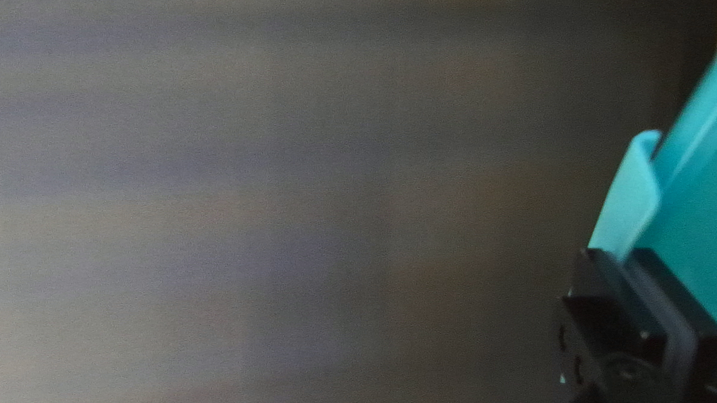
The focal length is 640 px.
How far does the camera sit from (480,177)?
662 millimetres

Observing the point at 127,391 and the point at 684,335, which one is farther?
the point at 127,391

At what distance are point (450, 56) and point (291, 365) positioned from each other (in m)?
0.356

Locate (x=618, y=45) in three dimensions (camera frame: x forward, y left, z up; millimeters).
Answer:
(663, -267, 159)

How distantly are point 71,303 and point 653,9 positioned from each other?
65.0 centimetres

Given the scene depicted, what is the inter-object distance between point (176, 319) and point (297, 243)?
0.142m

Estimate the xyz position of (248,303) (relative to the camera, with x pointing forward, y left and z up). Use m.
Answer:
(0.640, 0.111, -0.104)

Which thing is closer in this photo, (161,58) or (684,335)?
(684,335)

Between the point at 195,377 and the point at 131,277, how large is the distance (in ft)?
0.405

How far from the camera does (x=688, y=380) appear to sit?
11.5cm

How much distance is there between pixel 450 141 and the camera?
2.132 ft

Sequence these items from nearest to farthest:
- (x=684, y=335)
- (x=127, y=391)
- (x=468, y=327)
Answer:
1. (x=684, y=335)
2. (x=127, y=391)
3. (x=468, y=327)

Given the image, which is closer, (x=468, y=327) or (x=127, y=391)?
(x=127, y=391)

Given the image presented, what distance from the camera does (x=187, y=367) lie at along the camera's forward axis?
640mm

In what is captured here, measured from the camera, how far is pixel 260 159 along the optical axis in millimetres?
618

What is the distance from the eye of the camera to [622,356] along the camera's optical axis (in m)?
0.115

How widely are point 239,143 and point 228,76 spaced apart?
6.2cm

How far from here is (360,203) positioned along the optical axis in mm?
643

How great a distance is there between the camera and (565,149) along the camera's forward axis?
0.673 metres

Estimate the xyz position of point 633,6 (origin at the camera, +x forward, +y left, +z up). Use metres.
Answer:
(0.659, -0.279, 0.197)

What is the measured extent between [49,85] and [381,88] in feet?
0.988

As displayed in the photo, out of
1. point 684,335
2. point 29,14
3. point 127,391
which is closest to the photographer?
point 684,335

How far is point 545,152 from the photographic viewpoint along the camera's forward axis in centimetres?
67.0
